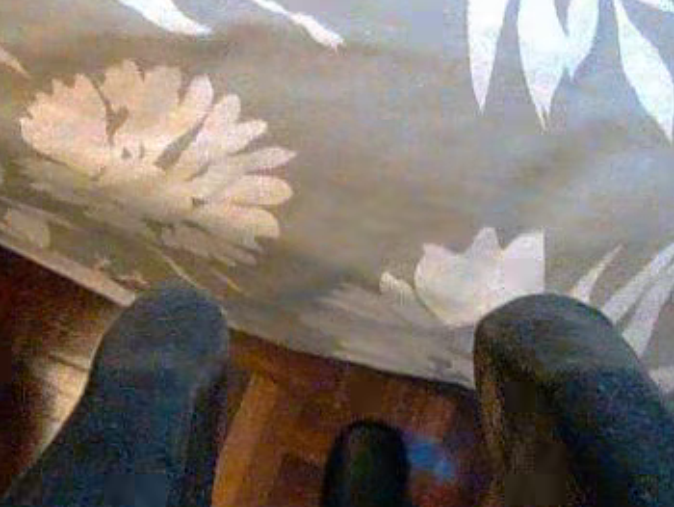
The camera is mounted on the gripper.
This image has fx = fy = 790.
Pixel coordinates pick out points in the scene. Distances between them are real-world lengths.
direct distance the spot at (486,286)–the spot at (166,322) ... 19.7cm
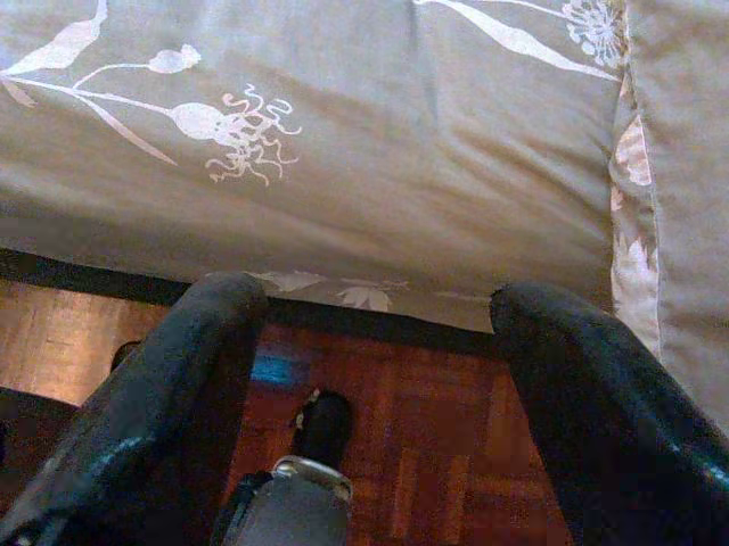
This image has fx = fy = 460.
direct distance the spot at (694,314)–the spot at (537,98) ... 14.9cm
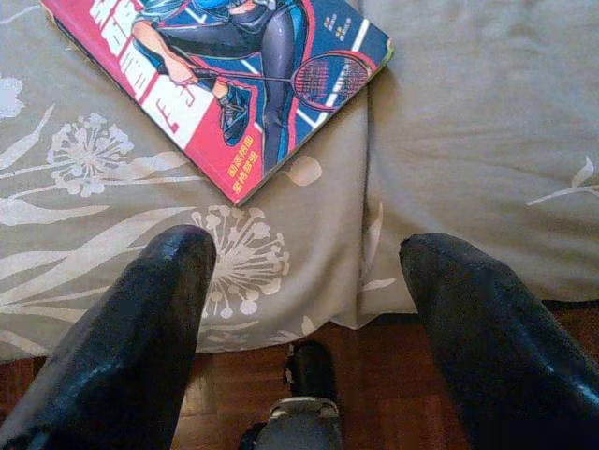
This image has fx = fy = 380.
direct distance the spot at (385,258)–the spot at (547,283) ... 12.3cm
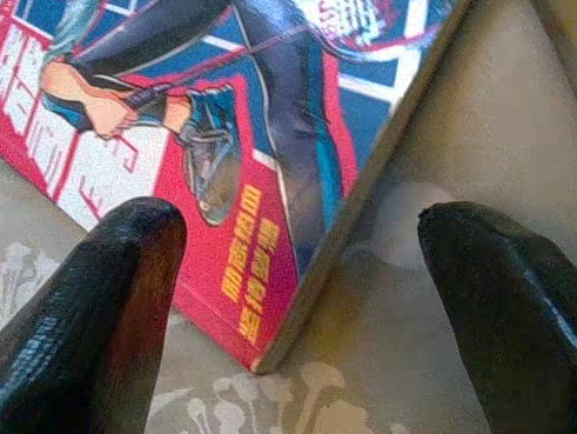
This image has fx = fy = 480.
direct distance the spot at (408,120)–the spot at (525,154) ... 2.6cm
